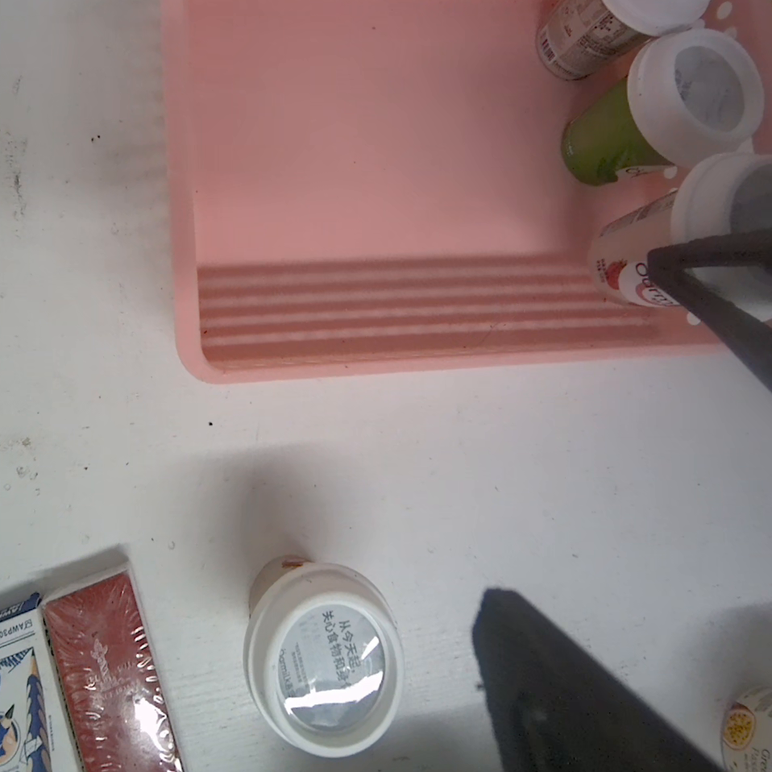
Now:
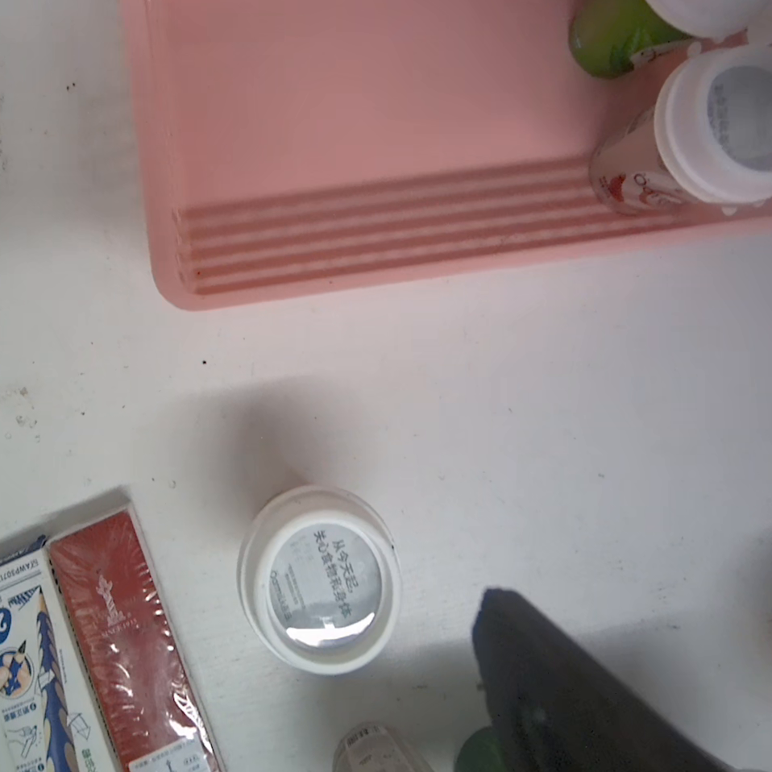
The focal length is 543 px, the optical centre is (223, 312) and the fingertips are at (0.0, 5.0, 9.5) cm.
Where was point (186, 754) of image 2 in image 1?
out of view
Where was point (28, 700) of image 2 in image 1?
[12, 768]
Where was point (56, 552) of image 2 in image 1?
[51, 612]
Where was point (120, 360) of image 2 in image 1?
[127, 416]
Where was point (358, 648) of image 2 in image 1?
[360, 731]
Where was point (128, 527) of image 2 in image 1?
[127, 589]
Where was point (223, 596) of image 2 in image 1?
[216, 662]
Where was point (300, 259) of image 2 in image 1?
[307, 327]
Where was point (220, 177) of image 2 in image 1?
[238, 240]
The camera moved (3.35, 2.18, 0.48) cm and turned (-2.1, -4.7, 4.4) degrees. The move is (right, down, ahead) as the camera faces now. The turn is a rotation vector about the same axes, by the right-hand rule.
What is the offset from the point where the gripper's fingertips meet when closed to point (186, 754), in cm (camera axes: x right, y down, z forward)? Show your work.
Same point in image 1: out of view, so can't triangulate
Depth: about 27.5 cm
Right of the camera: about -1.9 cm
Down from the camera: about 21.0 cm
From the fingertips = (right, down, depth) - fingertips = (-1.9, 21.0, 27.5) - (0.0, 5.0, 9.5) = (-1.9, 16.0, 18.0) cm
Between the fingers? no
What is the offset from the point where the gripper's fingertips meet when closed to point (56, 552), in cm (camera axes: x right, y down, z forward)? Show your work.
Same point in image 1: (51, 612)
Lens distortion: small
Corrected for the turn = (51, 612) rotated by (2.1, 4.7, -4.4) degrees = (123, 591)
Shift in x = 123 - 56 = 67 px
Pixels from centre = 123 - 223 = -100 px
Depth = (focal length * move right - pixels from centre * move ahead) / shift = (543 * 3.35 - (-100) * 0.48) / 67 = (1819.05 - (-48)) / 67 = 1867.05 / 67 = 27.9 cm
Right of the camera: about -8.6 cm
Down from the camera: about 11.6 cm
From the fingertips = (right, down, depth) - fingertips = (-8.6, 11.6, 27.9) - (0.0, 5.0, 9.5) = (-8.6, 6.6, 18.4) cm
Between the fingers? no
